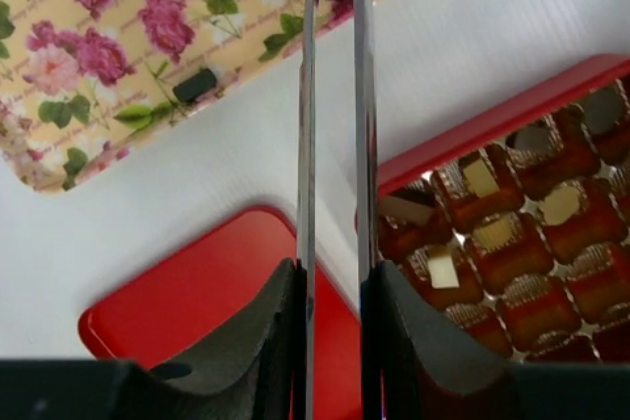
### Give the straight-line distance between the flowered tray seen at (68, 89) and the tool tip. (in meters)
0.266 m.

### How far is the brown insert seen at (469, 208) displaced sideways from the gripper fingers, in meters?
Right: 0.075 m.

